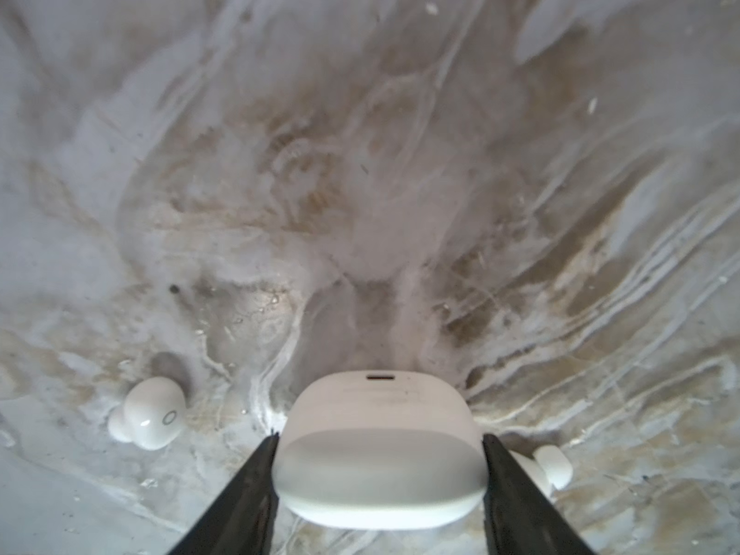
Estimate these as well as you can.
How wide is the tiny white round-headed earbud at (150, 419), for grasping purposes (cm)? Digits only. 1.9
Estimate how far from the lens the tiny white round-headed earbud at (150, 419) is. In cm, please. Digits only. 9.1
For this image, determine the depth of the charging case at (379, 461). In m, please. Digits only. 0.080
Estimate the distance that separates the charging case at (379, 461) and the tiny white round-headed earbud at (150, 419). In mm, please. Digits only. 68
